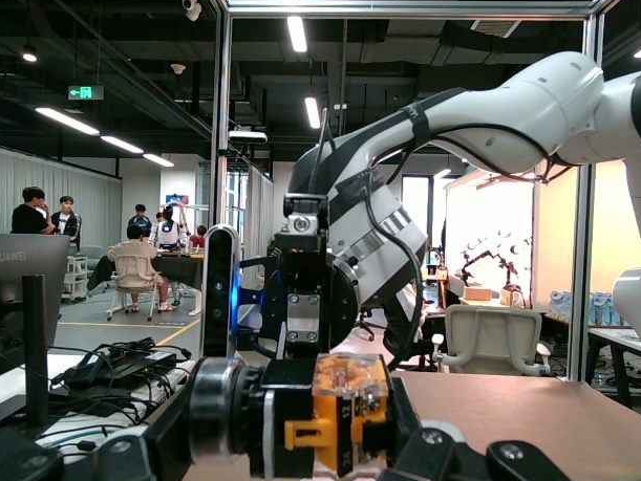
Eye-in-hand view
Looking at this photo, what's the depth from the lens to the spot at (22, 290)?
roughly 88.4 cm
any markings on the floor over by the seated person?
Yes, there are yellow lines on the floor.
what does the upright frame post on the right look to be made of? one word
metal
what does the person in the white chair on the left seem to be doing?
sitting at a table
